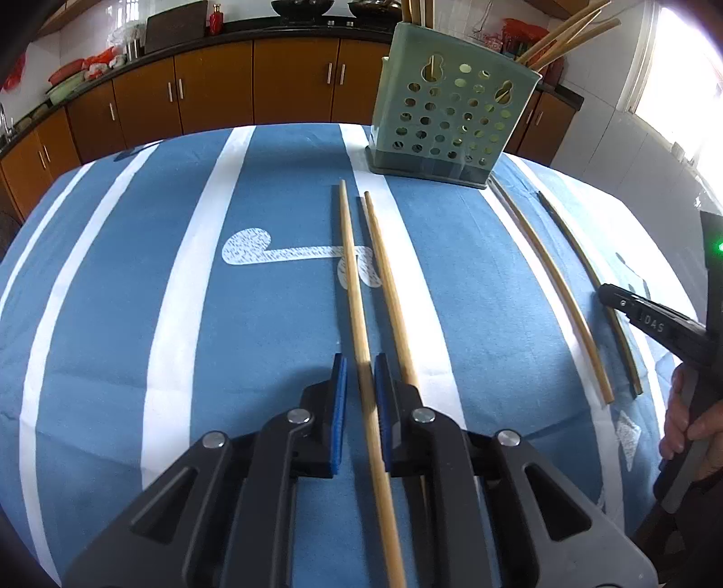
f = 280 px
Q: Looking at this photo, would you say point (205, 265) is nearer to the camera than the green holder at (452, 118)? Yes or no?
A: yes
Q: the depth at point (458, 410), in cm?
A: 12.4 cm, roughly.
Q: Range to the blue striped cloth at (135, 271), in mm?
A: Roughly 141 mm.
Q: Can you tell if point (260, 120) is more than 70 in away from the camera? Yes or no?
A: no
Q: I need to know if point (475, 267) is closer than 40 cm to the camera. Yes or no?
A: yes
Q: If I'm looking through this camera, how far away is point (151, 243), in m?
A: It's roughly 0.156 m from the lens.
